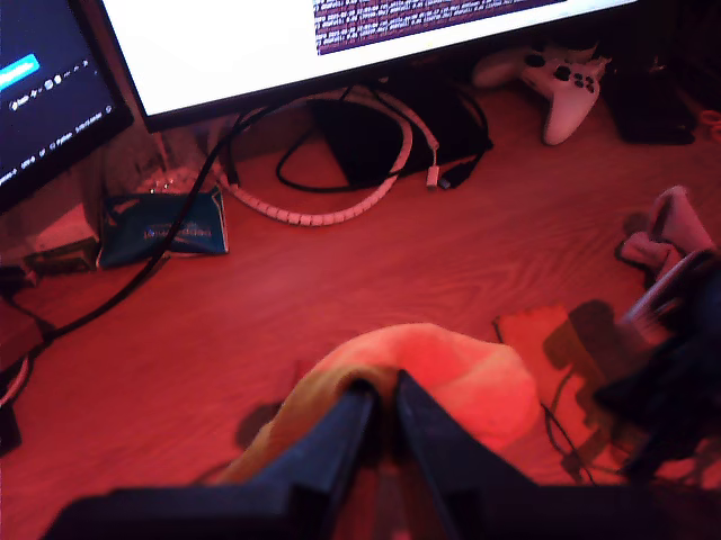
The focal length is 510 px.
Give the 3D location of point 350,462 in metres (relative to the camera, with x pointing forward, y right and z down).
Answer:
(0.088, -0.003, 0.032)

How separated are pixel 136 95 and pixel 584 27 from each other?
18.50 inches

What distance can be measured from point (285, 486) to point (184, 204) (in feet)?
1.601

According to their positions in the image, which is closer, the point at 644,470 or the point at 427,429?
the point at 427,429

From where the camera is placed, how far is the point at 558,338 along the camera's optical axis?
0.472m

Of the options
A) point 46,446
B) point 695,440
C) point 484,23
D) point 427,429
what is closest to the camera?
point 427,429

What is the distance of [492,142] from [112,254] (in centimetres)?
43.4

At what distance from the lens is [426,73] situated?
664 millimetres

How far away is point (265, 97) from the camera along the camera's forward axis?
468 millimetres

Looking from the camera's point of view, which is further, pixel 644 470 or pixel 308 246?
pixel 308 246

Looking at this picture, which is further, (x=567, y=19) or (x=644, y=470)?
(x=567, y=19)

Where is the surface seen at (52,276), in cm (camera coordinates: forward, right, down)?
(48.4, -29.8, 0.0)

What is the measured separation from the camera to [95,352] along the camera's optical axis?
0.446 metres

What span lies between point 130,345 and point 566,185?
481 millimetres

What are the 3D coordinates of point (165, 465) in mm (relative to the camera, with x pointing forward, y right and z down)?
(398, -158, 147)

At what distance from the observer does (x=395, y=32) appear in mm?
475

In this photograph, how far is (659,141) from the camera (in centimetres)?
61.6

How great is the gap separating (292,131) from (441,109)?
0.601ft

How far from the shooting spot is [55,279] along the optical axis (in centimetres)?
48.3

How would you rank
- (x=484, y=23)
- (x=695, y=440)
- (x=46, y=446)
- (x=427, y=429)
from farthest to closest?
1. (x=484, y=23)
2. (x=46, y=446)
3. (x=695, y=440)
4. (x=427, y=429)

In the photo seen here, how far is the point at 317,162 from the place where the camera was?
0.580 m

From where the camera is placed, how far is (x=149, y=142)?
1.797 feet

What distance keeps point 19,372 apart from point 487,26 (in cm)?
53.3
